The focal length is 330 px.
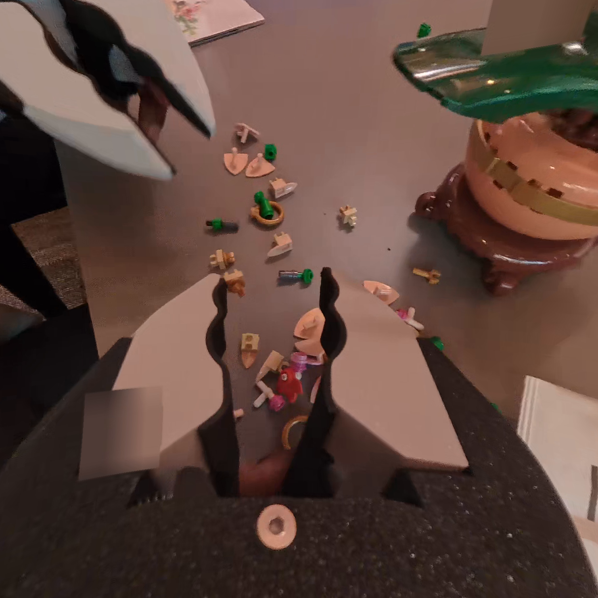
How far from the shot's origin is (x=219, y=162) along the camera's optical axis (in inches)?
8.67

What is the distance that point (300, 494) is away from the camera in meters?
0.13

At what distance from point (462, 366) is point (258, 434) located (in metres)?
0.10

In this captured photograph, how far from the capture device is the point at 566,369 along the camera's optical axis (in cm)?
16.7

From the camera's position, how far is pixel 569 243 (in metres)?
0.17

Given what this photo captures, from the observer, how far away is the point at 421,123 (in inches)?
9.63

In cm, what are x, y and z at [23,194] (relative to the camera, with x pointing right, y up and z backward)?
(-23.1, 8.7, -25.8)

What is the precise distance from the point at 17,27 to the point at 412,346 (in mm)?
182

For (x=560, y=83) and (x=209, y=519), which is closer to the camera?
(x=209, y=519)

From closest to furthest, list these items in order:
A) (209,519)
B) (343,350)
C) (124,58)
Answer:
(209,519) < (343,350) < (124,58)

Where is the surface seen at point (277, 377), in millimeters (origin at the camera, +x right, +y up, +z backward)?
(-11, -39, -158)

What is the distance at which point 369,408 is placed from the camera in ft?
0.24

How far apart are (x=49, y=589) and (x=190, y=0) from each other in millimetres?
428

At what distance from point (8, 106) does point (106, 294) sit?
90 millimetres

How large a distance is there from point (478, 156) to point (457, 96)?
0.07 m

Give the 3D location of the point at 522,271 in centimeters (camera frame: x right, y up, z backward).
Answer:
(11.0, 1.3, -17.0)

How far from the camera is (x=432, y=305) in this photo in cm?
17.9

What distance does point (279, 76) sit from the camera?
26.4 centimetres

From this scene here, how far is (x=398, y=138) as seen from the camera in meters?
0.24

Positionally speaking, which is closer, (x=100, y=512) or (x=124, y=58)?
(x=100, y=512)

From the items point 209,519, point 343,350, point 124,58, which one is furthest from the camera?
point 124,58

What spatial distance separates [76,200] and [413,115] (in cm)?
24.3
